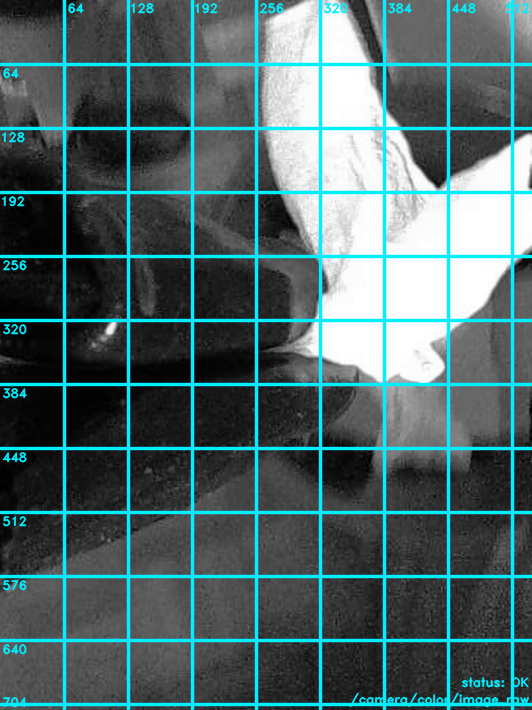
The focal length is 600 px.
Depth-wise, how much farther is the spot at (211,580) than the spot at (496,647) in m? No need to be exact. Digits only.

0.28

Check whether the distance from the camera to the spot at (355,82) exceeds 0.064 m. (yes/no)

Yes.

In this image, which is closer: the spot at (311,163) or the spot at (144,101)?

spot at (311,163)

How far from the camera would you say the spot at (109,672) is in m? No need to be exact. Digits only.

0.66

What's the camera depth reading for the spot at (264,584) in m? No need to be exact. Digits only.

0.66

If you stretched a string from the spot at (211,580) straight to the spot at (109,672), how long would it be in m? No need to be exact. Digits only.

0.15

